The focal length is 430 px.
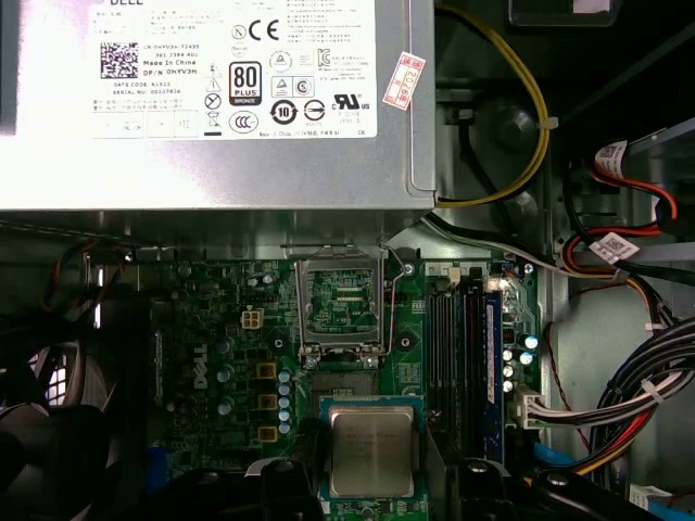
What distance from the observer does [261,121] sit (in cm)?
11.5

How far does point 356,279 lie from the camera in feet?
0.83

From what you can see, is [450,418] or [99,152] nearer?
[99,152]

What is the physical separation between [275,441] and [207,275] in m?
0.10

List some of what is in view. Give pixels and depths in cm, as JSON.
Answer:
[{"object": "grey power supply", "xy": [207, 98], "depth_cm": 11.5}, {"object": "cpu", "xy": [371, 447], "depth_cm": 15.0}]

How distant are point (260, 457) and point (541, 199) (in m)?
0.23

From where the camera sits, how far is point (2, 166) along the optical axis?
0.11 m

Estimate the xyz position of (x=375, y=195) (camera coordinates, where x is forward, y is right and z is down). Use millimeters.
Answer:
(115, 7, -19)

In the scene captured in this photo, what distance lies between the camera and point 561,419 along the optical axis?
8.54 inches

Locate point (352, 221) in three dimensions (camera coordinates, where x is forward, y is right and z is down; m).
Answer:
(0.145, 0.001, -0.015)

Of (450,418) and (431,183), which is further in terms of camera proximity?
(450,418)

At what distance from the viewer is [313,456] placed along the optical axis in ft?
0.40

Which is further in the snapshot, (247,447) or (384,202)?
(247,447)

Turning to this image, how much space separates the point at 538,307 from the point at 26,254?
0.26 m

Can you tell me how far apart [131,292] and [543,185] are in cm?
24.9

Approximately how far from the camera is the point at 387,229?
168mm

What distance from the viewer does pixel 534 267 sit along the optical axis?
0.844 feet

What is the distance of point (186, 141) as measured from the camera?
11.5 centimetres
